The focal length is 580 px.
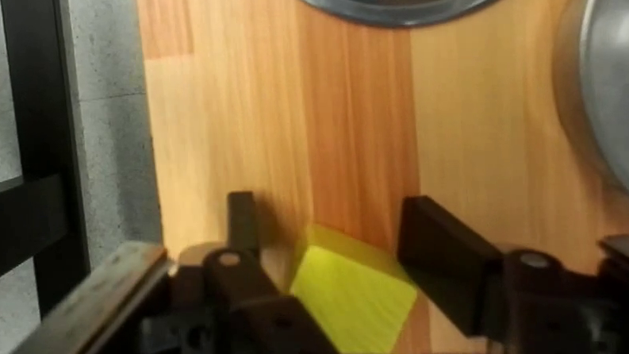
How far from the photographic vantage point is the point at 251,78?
7.01 inches

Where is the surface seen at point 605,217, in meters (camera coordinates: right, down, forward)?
(0.087, 0.012, 0.188)

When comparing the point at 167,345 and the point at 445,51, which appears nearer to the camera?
the point at 167,345

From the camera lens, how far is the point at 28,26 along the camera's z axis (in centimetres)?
67.4

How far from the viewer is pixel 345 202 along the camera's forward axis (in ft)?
0.533

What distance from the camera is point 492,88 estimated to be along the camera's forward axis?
18.1 centimetres

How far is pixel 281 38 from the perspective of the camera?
177mm

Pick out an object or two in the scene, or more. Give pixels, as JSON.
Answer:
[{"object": "yellow block", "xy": [349, 304]}]

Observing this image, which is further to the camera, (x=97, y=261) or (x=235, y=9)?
(x=97, y=261)

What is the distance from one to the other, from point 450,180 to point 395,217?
2.0 centimetres

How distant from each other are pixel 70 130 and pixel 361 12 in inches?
24.21

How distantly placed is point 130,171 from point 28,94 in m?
0.157

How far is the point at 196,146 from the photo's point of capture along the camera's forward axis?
0.586 ft

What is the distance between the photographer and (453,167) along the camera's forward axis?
0.600 ft

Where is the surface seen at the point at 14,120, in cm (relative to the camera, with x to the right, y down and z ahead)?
(-39.0, -7.4, 71.7)

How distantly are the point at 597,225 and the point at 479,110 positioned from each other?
50mm

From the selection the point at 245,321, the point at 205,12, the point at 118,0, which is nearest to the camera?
the point at 245,321

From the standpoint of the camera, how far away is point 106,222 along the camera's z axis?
0.740 m
